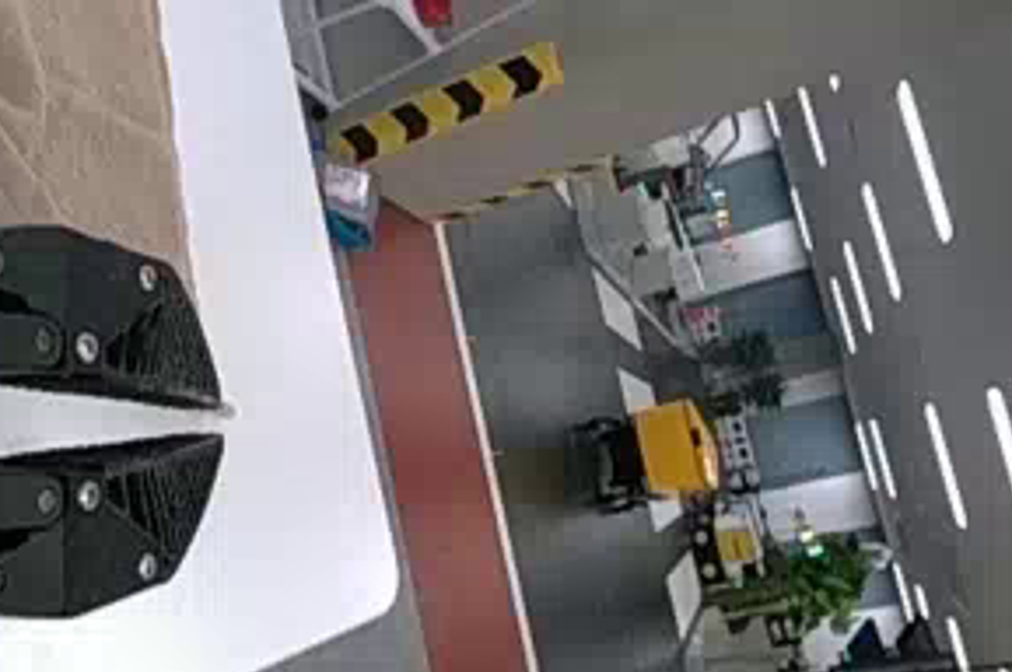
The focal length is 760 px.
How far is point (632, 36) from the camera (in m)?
2.16
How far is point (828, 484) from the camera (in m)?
13.43
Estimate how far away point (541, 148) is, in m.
2.72
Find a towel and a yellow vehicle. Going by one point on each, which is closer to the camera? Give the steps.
Towel: pixel (5, 96), depth: about 34.7 cm
Yellow vehicle: pixel (653, 446), depth: about 476.9 cm
Depths: 34.7 < 476.9
Answer: towel
